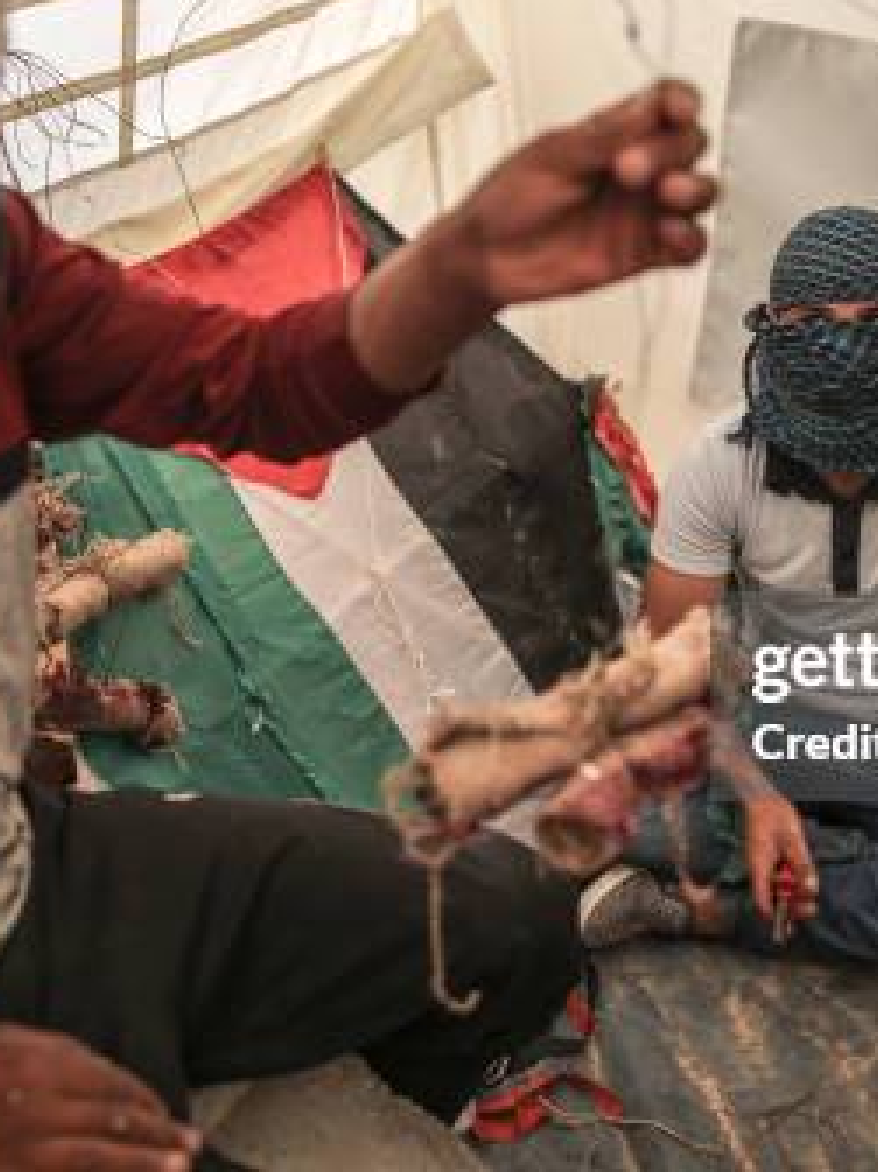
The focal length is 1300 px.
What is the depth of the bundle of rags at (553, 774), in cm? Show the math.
Edges: (713, 621), (425, 947)
True size ≈ 35.3 cm
Size in pixels = √((713 - 425)² + (947 - 621)²) = 435 px
Depth = focal length · true size / size in pixels = 1300 · 35.3 / 435 = 105.5 cm
